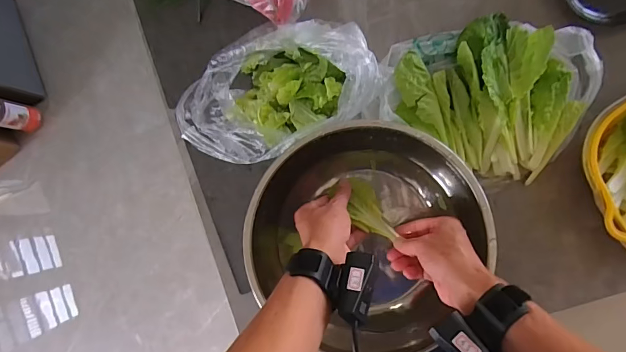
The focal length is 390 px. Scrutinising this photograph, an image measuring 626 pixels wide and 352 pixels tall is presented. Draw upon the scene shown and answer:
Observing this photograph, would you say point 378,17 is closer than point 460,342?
No

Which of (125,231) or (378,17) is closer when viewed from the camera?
(378,17)

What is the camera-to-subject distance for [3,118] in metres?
1.333

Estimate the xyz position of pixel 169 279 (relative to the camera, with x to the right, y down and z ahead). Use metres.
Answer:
(-0.499, 0.360, 1.363)

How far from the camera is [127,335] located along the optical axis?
1393mm

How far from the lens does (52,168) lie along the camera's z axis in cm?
153.1

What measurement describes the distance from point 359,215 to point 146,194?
1093 mm

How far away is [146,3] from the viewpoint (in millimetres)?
628

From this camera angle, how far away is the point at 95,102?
1387mm

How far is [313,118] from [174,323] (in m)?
1.111

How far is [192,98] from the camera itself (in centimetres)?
57.4

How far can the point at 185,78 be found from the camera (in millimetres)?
614

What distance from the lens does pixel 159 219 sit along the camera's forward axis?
1431mm

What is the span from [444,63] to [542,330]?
36.2cm

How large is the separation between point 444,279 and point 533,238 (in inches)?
7.58

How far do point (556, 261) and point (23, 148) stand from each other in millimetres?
1707

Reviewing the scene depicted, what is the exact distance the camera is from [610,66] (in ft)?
1.792

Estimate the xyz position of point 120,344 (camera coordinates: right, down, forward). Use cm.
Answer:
(-68.2, 59.9, 139.4)

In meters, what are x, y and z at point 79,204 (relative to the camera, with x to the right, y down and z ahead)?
(-0.882, 0.106, 1.483)

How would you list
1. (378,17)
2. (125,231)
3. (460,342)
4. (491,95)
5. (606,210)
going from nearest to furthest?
(460,342) < (606,210) < (491,95) < (378,17) < (125,231)

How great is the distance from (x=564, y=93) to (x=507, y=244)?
0.211 m

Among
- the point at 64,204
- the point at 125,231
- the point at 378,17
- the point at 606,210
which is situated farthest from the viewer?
the point at 64,204

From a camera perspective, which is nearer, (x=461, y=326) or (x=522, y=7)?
(x=461, y=326)
